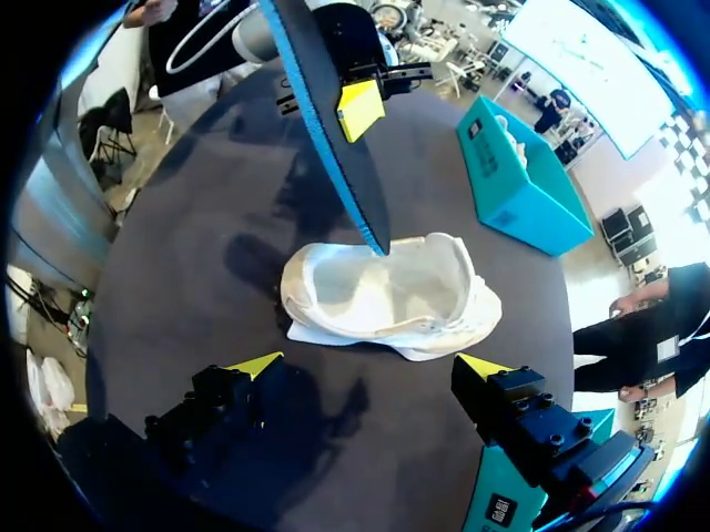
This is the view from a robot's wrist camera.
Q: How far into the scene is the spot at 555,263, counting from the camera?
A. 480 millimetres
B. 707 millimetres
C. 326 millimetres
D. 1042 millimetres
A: A
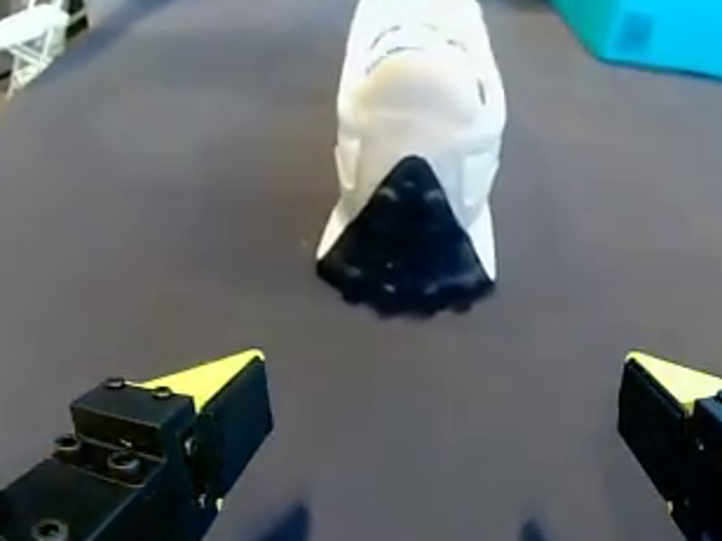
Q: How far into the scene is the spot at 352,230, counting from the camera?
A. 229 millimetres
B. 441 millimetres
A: A
